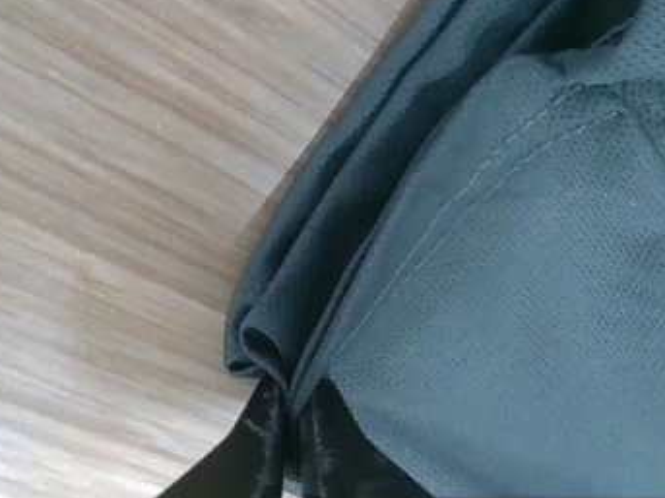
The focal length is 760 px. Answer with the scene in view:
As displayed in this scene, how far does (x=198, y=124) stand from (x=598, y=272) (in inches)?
3.33

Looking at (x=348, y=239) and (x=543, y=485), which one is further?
(x=543, y=485)

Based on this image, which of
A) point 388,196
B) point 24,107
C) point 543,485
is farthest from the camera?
point 543,485

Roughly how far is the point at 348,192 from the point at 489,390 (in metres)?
0.056

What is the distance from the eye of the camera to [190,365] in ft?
0.471

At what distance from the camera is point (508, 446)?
16.9cm

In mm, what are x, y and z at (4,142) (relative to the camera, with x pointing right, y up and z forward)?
(-52, 17, 120)

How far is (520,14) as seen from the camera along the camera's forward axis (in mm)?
133

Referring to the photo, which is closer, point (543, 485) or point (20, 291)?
point (20, 291)

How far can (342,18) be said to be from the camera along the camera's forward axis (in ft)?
0.407

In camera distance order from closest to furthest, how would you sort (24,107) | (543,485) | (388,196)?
(24,107) → (388,196) → (543,485)

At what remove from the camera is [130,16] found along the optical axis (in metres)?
0.117

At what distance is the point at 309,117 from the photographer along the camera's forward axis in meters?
0.129

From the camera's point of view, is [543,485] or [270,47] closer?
[270,47]

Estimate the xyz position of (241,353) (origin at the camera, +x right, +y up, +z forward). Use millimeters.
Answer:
(-17, -20, 142)

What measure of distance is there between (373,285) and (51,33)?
0.228 ft

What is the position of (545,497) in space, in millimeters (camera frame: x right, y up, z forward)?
(51, -59, 178)

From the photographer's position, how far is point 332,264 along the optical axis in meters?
0.140

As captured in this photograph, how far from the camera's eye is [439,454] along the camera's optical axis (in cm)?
16.5

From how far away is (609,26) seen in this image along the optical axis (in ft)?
0.435

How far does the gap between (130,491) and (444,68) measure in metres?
0.103

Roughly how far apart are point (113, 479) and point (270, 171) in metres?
0.071
